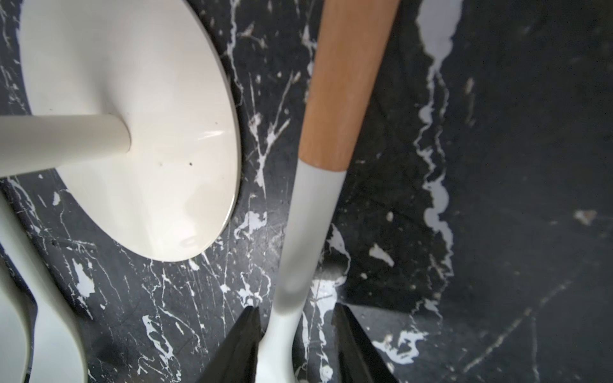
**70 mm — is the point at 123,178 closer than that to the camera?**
no

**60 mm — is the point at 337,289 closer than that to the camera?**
no

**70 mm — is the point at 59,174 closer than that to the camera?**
no

